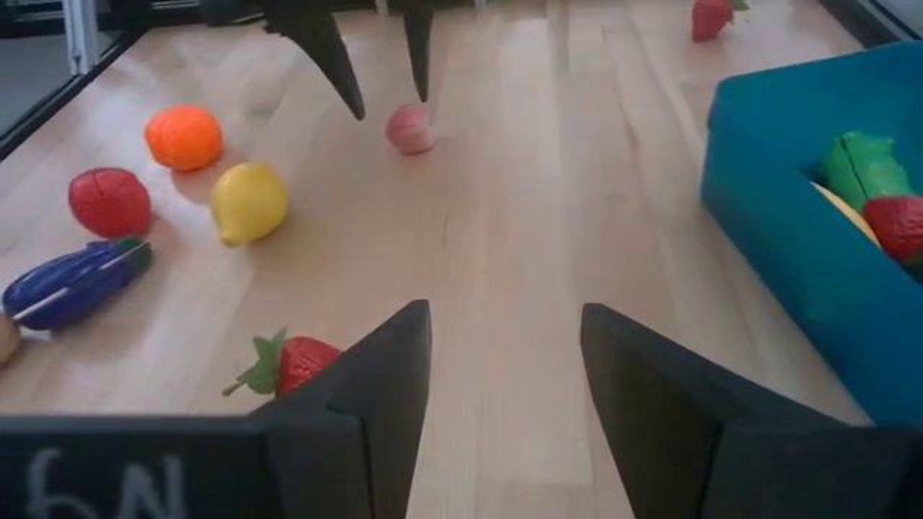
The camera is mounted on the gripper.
Prompt: Hey, is the lemon near [248, 192] within 13 centimetres of your fingertips right now? Reply YES or NO.
Response: NO

Prompt: Relative to my gripper, is the red strawberry near [891, 214] on the left or the right?
Response: right

